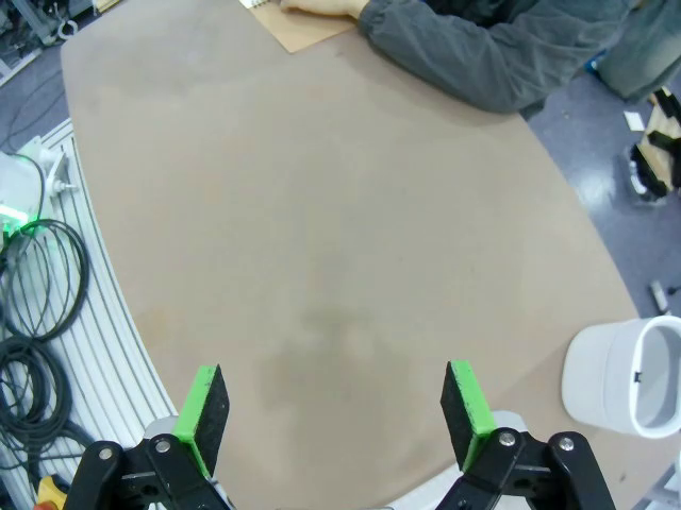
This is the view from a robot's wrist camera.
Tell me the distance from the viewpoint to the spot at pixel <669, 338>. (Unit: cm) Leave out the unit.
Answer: 34.0
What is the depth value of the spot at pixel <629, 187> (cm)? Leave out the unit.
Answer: 146.9
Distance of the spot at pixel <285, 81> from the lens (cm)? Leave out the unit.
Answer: 49.2
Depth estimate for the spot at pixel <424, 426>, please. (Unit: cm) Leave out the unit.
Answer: 41.0
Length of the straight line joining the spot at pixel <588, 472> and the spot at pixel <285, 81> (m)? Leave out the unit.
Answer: 0.539
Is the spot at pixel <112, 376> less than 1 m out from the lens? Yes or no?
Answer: yes
